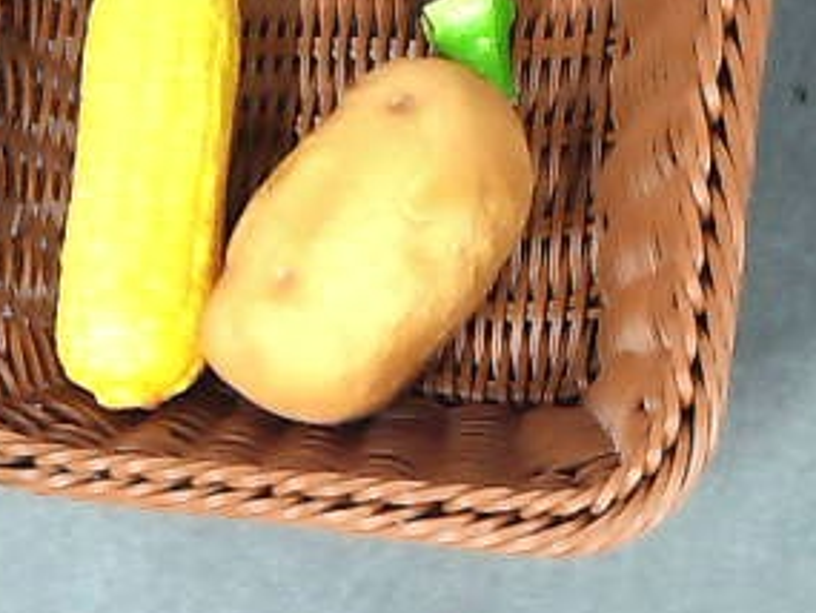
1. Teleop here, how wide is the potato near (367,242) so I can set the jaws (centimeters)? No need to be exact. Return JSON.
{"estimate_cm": 6}
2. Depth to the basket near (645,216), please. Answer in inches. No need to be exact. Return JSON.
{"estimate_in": 12}
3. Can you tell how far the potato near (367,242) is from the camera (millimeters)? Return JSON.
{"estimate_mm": 284}
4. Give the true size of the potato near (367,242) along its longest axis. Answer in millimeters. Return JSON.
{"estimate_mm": 91}
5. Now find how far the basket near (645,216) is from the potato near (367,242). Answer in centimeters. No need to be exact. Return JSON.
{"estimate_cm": 7}
